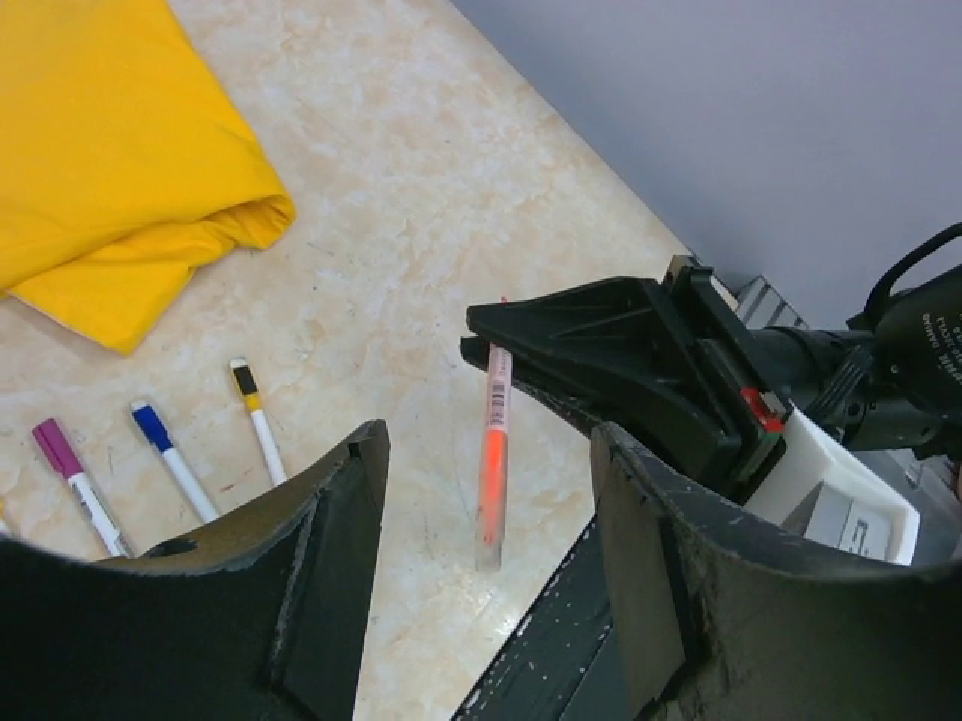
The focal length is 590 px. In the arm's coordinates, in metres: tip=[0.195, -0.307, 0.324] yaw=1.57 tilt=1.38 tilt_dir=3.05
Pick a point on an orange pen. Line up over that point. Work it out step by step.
Orange pen: at (492, 484)
Where the gripper would land: (322, 583)
Offset right in the image ≈ 0.020 m
Offset up in the image ≈ 0.004 m
Image right, in the arm's axes = (cos(yaw), sin(yaw)) = (cos(1.57), sin(1.57)) = (0.001, 1.000)
Image up, in the arm's axes = (-sin(yaw), cos(yaw)) = (-1.000, 0.001)
Move = offset right * image right + offset up * image up = 0.020 * (0.001, 1.000) + 0.004 * (-1.000, 0.001) = (-0.004, 0.020) m
Goal = tip + move = (0.195, -0.307) + (-0.004, 0.020) = (0.191, -0.287) m
Length of the move = sqrt((-0.004)^2 + 0.020^2) = 0.02040 m
Lined up already (within 0.02 m)? 0.02040 >= 0.02, so no
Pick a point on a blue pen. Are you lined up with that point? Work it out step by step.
Blue pen: at (155, 431)
Where the gripper would land: (322, 583)
Offset right in the image ≈ -0.123 m
Offset up in the image ≈ 0.086 m
Image right, in the arm's axes = (cos(yaw), sin(yaw)) = (cos(1.57), sin(1.57)) = (0.001, 1.000)
Image up, in the arm's axes = (-sin(yaw), cos(yaw)) = (-1.000, 0.001)
Move = offset right * image right + offset up * image up = -0.123 * (0.001, 1.000) + 0.086 * (-1.000, 0.001) = (-0.086, -0.123) m
Goal = tip + move = (0.195, -0.307) + (-0.086, -0.123) = (0.109, -0.430) m
Length of the move = sqrt((-0.086)^2 + (-0.123)^2) = 0.150 m
Lined up (within 0.02 m)? 0.150 >= 0.02, so no
